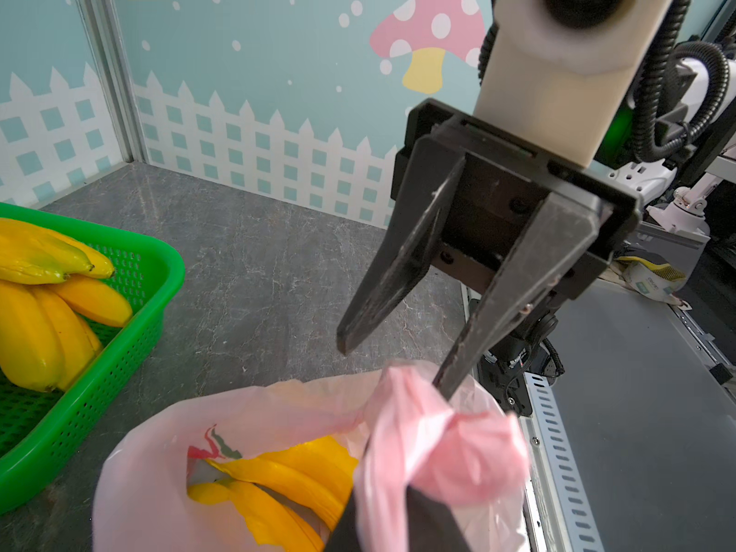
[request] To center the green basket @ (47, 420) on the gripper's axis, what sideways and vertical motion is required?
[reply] Left by 24.6 cm and down by 10.1 cm
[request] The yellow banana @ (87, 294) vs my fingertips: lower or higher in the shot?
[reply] Higher
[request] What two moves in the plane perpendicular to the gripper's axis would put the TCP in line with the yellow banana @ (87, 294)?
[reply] Left by 32.4 cm and down by 8.1 cm
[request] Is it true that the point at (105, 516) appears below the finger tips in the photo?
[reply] Yes
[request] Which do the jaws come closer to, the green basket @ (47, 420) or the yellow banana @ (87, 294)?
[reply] The green basket
